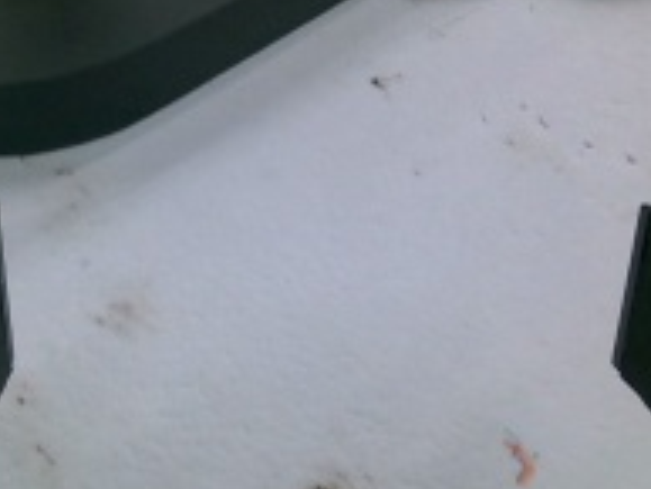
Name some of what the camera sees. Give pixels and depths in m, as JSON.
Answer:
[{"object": "tray", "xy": [32, 85], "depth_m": 0.203}, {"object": "white mat", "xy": [335, 237], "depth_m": 0.221}]

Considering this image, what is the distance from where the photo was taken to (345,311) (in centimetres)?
20.6

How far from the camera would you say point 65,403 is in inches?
7.00

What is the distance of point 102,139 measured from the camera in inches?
9.12

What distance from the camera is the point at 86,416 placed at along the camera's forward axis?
17.7 centimetres

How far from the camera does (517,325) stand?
0.696 feet

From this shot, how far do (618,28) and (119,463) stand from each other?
25.5 centimetres

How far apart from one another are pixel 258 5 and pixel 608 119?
130mm

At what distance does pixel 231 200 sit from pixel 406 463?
0.300 feet

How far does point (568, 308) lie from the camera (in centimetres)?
21.8

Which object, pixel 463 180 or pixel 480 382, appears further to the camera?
pixel 463 180

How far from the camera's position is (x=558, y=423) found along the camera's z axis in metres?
0.196

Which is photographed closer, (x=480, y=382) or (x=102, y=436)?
(x=102, y=436)

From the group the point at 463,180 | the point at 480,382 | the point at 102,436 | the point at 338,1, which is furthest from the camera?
the point at 338,1

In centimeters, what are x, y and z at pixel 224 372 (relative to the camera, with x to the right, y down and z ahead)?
(-2.7, 3.3, 19.0)

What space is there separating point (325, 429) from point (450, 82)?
14.3 centimetres

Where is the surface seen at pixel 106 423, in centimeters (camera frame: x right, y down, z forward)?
(-5.4, 4.4, 17.7)

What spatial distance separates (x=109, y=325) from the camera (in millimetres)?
193
